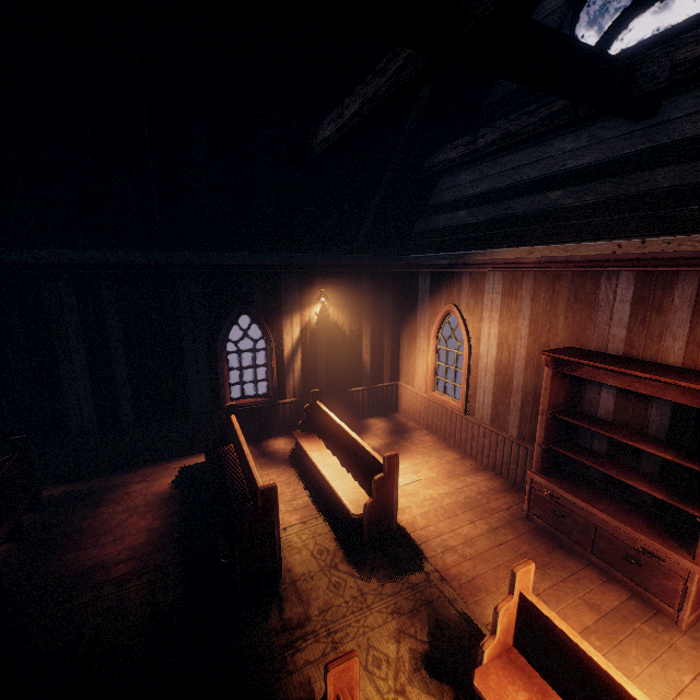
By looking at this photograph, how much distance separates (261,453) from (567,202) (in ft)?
23.0

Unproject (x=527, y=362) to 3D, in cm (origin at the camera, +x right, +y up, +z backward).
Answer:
(296, -21, -583)

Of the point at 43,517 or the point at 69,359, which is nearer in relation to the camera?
the point at 43,517

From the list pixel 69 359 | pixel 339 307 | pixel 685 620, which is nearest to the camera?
pixel 685 620

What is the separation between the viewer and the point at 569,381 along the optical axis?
203 inches

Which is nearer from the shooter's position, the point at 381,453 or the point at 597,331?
the point at 597,331

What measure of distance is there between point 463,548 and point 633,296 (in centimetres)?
398

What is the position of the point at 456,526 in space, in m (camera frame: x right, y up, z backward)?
(1.61, -2.67, -5.28)

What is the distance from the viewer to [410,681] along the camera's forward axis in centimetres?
325

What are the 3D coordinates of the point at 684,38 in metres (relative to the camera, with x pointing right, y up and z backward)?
(3.20, 2.98, -3.35)

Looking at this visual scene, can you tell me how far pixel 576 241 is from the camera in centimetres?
497

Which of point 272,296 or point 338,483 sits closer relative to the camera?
point 338,483

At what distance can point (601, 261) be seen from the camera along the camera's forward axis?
4625 mm

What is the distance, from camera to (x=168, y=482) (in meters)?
6.40

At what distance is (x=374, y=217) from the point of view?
24.0 feet

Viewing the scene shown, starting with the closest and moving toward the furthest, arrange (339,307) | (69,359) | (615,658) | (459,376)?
(615,658) → (69,359) → (339,307) → (459,376)

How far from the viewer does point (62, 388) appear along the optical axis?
621cm

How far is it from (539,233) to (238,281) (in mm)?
5511

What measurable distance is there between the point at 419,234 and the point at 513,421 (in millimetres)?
4560

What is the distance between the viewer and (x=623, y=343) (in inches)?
178

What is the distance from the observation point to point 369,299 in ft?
28.0

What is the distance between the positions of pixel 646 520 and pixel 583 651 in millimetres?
2600

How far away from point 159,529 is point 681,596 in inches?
260
